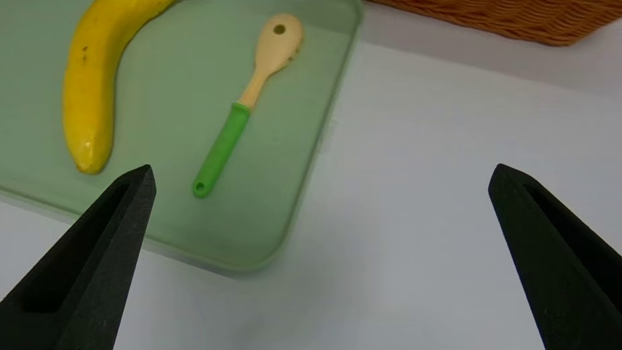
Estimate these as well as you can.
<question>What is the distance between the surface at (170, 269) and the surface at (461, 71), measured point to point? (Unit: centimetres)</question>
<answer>Straight line: 27.8 centimetres.</answer>
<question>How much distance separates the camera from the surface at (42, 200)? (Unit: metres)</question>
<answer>The camera is 0.317 metres from the surface at (42, 200).</answer>
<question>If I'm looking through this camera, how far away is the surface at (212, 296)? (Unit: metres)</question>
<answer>0.292 metres from the camera.</answer>
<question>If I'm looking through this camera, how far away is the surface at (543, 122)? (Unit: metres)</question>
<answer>The surface at (543, 122) sits about 0.353 metres away.</answer>
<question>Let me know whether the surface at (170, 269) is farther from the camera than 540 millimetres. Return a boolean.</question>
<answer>False</answer>
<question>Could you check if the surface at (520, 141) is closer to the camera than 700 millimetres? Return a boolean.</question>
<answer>True</answer>
